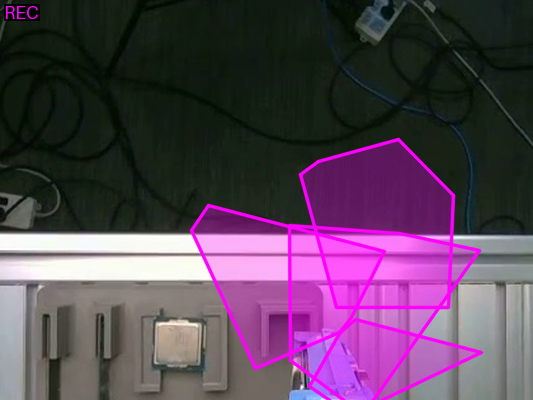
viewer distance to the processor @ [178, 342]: 0.355 m
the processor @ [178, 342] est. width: 0.035 m
